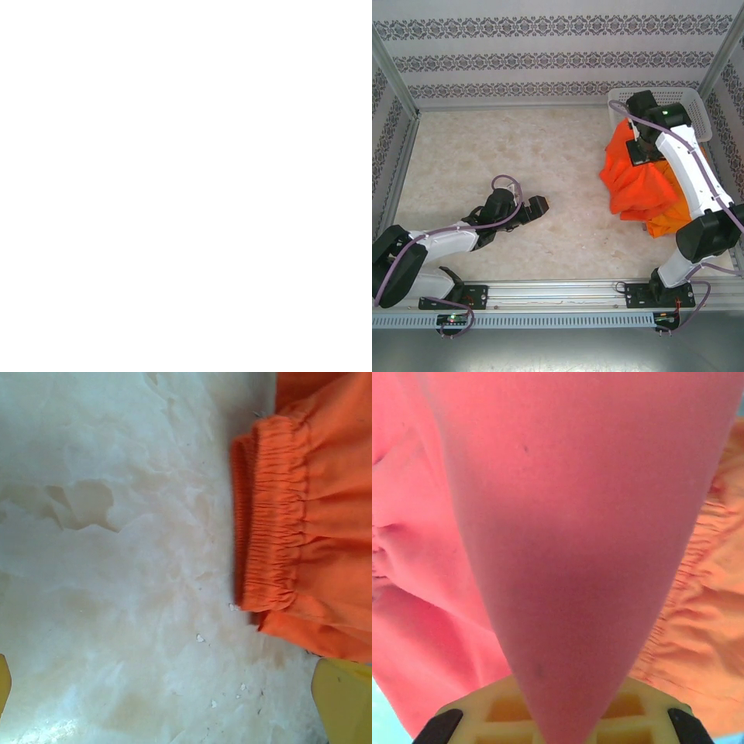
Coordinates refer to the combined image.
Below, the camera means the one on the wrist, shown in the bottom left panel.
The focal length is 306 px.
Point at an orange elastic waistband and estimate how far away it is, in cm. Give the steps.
Location: (272, 519)
Opposite edges: (267, 609), (269, 418)
Apparent size = sqrt((269 - 267)^2 + (609 - 418)^2) = 191 px
True size: about 15.4 cm
Distance from the camera = focal length * true size / apparent size = 306 * 15.4 / 191 = 24.7 cm
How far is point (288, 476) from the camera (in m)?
0.24
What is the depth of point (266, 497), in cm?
24.7
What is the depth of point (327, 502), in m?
0.25
